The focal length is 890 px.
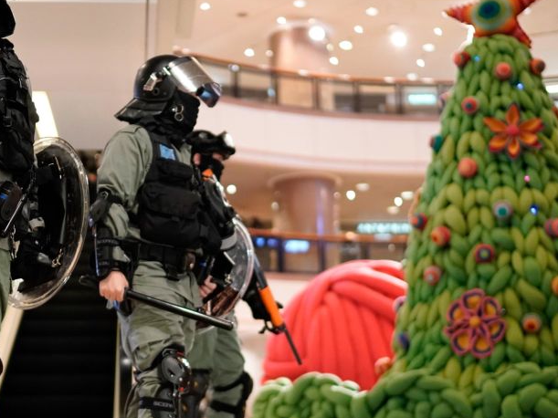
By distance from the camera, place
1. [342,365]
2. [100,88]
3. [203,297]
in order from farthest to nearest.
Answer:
[342,365], [100,88], [203,297]

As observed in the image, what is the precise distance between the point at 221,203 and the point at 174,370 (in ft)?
3.37

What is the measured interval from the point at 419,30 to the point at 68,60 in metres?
16.8

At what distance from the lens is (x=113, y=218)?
11.2 feet

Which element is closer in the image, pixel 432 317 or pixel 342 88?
pixel 432 317

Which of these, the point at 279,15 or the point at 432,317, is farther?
the point at 279,15

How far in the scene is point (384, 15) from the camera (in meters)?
20.8

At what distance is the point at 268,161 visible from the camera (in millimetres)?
18128

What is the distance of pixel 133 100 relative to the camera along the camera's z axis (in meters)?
3.87

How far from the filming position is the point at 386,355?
8653 millimetres

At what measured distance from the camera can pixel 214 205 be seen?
13.0ft

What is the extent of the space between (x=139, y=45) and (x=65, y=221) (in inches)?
98.6

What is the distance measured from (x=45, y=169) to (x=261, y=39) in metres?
18.6

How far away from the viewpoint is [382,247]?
52.6ft

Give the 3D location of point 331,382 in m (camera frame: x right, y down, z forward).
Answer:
(0.40, 1.33, 6.84)

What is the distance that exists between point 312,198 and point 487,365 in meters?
12.8

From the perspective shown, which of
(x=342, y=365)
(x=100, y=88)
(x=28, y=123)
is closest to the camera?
(x=28, y=123)

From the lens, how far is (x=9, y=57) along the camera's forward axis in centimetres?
313

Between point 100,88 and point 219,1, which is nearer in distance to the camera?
point 100,88

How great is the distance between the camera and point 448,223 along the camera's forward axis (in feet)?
21.8

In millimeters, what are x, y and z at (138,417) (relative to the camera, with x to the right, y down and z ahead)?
(-541, 805, 3374)

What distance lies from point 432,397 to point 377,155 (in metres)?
13.1

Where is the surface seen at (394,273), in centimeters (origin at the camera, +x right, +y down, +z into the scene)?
(119, 67, 934)
